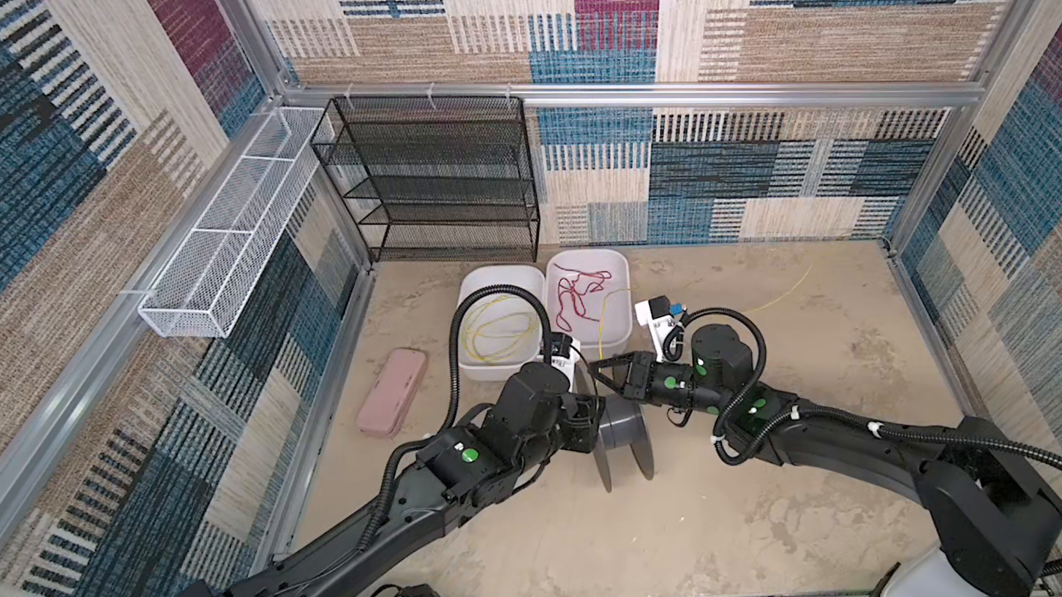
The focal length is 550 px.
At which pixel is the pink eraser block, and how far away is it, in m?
(385, 407), 0.955 m
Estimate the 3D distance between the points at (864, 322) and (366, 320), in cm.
100.4
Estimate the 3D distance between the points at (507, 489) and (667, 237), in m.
0.82
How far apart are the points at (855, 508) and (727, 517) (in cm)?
20.4
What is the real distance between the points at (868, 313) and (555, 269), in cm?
64.2
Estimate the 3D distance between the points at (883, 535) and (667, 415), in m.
0.41
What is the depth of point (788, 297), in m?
1.04
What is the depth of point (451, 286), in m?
1.18
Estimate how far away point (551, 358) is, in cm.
67.1
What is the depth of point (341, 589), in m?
0.45
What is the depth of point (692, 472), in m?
0.91
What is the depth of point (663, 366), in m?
0.73
